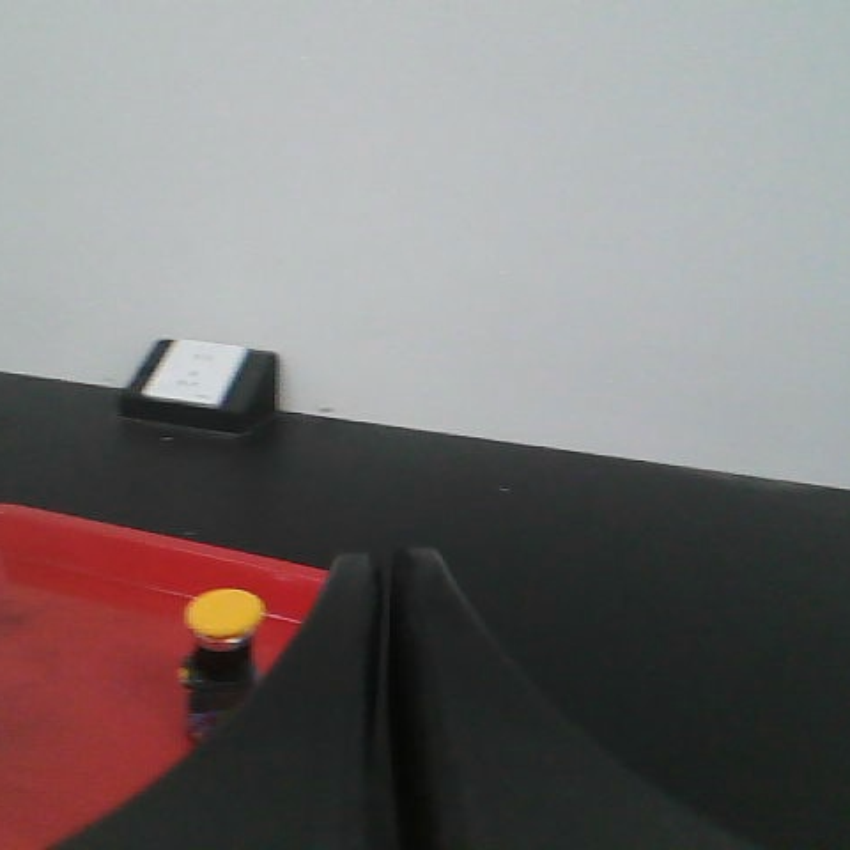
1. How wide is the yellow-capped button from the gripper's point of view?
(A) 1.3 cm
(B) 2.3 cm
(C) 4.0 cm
(C)
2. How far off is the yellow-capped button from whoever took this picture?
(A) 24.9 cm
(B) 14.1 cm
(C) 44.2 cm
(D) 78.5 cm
(C)
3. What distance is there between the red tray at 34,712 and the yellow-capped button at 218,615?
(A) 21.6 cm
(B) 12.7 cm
(B)
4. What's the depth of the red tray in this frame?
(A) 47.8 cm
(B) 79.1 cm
(A)
